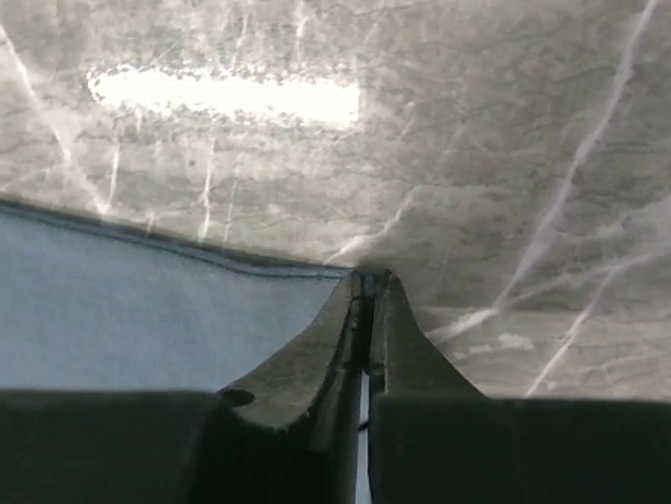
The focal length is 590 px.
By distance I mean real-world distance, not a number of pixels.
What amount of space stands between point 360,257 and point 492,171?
0.040m

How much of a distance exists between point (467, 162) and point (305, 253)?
4.8 cm

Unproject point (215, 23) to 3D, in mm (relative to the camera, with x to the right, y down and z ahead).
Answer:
(-24, -46, 119)

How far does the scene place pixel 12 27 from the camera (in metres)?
0.130

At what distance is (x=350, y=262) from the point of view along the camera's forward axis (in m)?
0.148

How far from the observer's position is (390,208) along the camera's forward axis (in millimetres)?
136

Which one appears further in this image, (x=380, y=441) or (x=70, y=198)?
(x=70, y=198)

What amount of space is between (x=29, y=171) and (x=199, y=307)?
0.055 meters

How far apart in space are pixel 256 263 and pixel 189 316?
31mm

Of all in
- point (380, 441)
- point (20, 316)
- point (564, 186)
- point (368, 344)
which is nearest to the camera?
point (380, 441)

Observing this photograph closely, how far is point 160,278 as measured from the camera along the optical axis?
0.544 feet

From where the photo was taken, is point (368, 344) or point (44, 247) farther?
point (44, 247)

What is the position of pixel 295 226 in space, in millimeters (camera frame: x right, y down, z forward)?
(-10, -6, 145)

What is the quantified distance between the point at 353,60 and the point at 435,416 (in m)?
0.096

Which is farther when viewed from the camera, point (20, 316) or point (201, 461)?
point (20, 316)

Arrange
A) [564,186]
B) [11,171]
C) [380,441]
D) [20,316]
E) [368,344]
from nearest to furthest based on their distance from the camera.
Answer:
1. [380,441]
2. [368,344]
3. [564,186]
4. [11,171]
5. [20,316]

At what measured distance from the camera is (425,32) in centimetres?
11.0

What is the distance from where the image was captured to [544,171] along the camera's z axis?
0.121m

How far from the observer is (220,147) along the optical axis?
0.447 ft

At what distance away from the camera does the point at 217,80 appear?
126 mm

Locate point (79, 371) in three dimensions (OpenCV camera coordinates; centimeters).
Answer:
(-8.2, 3.8, 19.9)

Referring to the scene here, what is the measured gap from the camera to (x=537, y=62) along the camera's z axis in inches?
4.26
